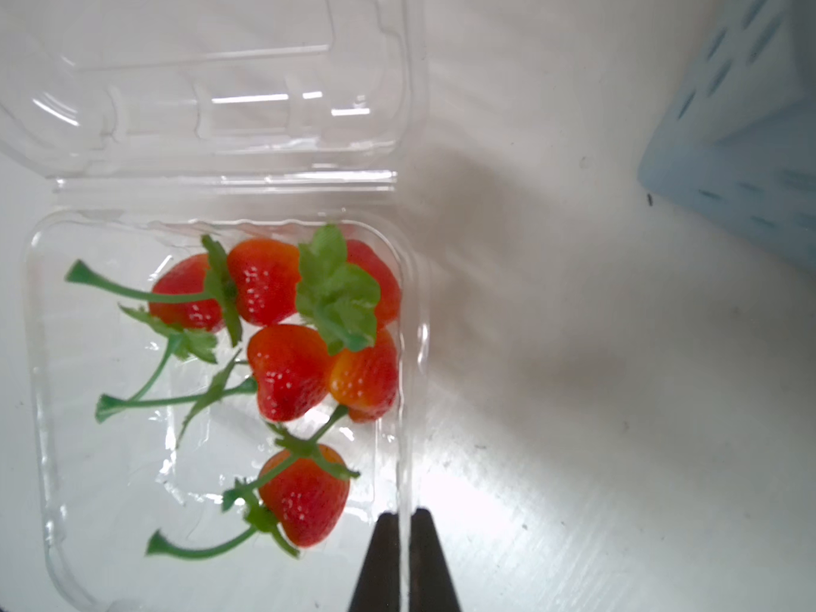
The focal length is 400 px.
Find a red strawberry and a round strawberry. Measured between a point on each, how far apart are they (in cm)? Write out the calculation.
Red strawberry: at (290, 360), depth ~ 11.8 cm
Round strawberry: at (366, 372), depth ~ 11.6 cm
Offset across the image ~ 2.3 cm
Depth offset = 11.8 - 11.6 = 0.2 cm
Straight-line distance = sqrt(offset across the image**2 + depth offset**2) = sqrt(2.3**2 + 0.2**2) = 2.3 cm
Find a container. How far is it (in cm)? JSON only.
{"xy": [207, 94], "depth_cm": 14.7}
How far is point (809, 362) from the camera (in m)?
0.125
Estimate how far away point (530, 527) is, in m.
0.143
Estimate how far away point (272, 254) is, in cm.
12.0
